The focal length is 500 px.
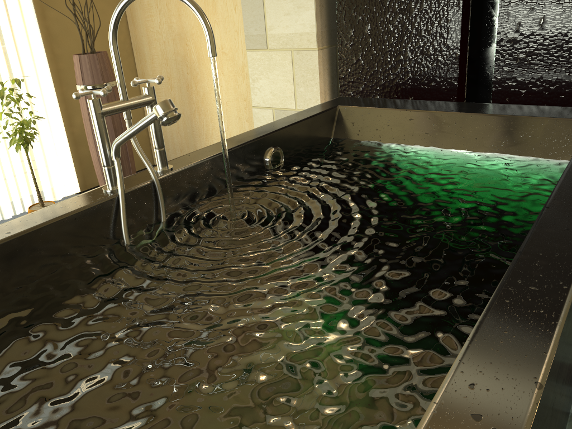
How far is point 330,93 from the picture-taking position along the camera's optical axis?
260 centimetres

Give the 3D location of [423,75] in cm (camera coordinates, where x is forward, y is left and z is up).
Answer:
(219, -61, 58)

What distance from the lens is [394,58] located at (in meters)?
2.24

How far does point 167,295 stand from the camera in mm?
975

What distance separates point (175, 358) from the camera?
79 cm

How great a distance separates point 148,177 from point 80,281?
0.35 metres

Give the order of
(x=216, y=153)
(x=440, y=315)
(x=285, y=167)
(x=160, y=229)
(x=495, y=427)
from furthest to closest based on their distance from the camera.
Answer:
(x=285, y=167) > (x=216, y=153) > (x=160, y=229) > (x=440, y=315) > (x=495, y=427)

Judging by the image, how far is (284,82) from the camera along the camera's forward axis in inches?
103

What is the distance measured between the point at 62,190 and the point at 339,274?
2.96m

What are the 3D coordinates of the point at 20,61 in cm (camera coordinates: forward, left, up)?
(305, 163, 90)

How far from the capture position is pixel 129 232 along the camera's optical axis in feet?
4.11

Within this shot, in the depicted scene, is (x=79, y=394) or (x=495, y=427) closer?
(x=495, y=427)

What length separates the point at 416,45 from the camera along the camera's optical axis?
2.16m

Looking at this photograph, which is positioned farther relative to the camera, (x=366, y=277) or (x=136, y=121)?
(x=136, y=121)

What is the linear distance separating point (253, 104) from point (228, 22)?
0.68 metres

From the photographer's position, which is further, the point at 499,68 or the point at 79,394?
the point at 499,68

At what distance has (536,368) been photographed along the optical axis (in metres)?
0.55

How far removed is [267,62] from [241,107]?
691mm

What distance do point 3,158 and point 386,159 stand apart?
2520 mm

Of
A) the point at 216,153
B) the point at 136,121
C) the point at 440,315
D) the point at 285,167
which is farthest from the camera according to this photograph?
the point at 136,121

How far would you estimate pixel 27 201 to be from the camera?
10.7ft

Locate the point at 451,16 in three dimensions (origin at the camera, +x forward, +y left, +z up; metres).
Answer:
(2.04, -0.68, 0.78)

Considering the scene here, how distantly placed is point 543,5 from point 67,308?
74.2 inches
